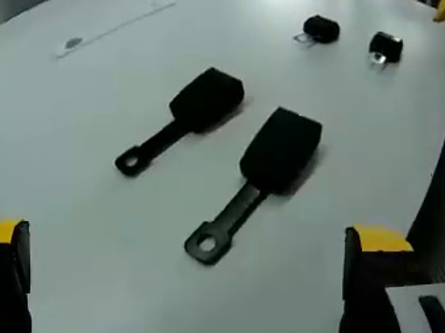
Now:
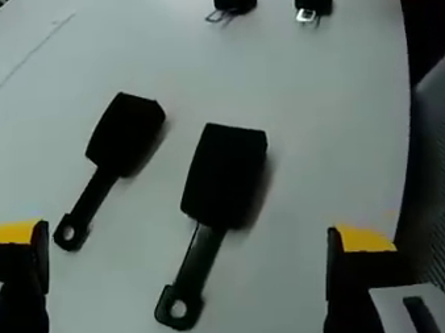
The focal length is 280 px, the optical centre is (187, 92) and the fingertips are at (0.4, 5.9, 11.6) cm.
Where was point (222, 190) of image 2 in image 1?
[277, 156]
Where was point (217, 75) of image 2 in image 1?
[293, 82]
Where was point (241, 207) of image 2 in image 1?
[288, 177]
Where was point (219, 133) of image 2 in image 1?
[286, 116]
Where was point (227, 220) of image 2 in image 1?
[272, 185]
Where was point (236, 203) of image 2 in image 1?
[285, 172]
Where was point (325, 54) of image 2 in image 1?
[385, 92]
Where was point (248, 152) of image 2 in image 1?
[305, 134]
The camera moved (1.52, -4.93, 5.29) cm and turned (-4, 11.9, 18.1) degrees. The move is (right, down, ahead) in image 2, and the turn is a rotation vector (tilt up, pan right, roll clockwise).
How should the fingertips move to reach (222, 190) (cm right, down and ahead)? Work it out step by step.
Match in image 1: (277, 156)
Lens distortion: small
Without the rotation = (277, 156) rotated by (4, -11.9, -18.1) degrees = (228, 113)
Disparity in y = 113 − 190 = -77 px
Pixels from centre = 113 − 92 = 21 px
Depth = (focal length × move down − pixels from centre × move ahead) / disparity = (280 × (-4.93) − 21 × 5.29) / (-77) = (-1380.4 − 111.09) / (-77) = -1491.49 / (-77) = 19.4 cm
Right of the camera ≈ 2.5 cm
Down from the camera ≈ 7.1 cm
From the fingertips = (right, down, depth) − fingertips = (2.5, 7.1, 19.4) − (0.4, 5.9, 11.6) = (2.1, 1.2, 7.8) cm
Between the fingers? no
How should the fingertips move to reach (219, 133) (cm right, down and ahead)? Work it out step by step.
Match in image 1: (286, 116)
Lens distortion: small
Without the rotation = (286, 116) rotated by (4, -11.9, -18.1) degrees = (224, 74)
Disparity in y = 74 − 133 = -59 px
Pixels from centre = 74 − 92 = -18 px
Depth = (focal length × move down − pixels from centre × move ahead) / disparity = (280 × (-4.93) − (-18) × 5.29) / (-59) = (-1380.4 − (-95.22)) / (-59) = -1285.18 / (-59) = 21.8 cm
Right of the camera = (x − centre x) × depth / focal length = (219 − 187) × 21.8 / 280 = 2.5 cm
Down from the camera = (y − centre y) × depth / focal length = (133 − 92) × 21.8 / 280 = 3.2 cm
From the fingertips = (right, down, depth) − fingertips = (2.5, 3.2, 21.8) − (0.4, 5.9, 11.6) = (2.1, -2.7, 10.2) cm
Between the fingers? no
